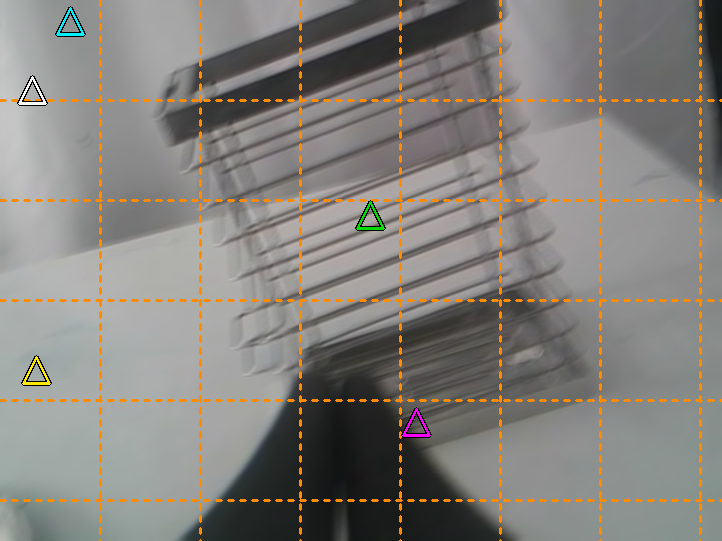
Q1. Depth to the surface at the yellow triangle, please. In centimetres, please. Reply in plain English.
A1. The camera depth at the surface at the yellow triangle is 56 cm.

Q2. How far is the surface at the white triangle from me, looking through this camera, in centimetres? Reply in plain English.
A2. The surface at the white triangle sits 72 cm from the camera.

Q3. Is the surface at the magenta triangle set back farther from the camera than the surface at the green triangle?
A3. Nope.

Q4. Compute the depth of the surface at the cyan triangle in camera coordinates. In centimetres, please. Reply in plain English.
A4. Looking through the camera, the surface at the cyan triangle is about 70 cm away.

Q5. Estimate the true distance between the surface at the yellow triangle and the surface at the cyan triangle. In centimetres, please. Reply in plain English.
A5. The actual distance between the surface at the yellow triangle and the surface at the cyan triangle is close to 35 cm.

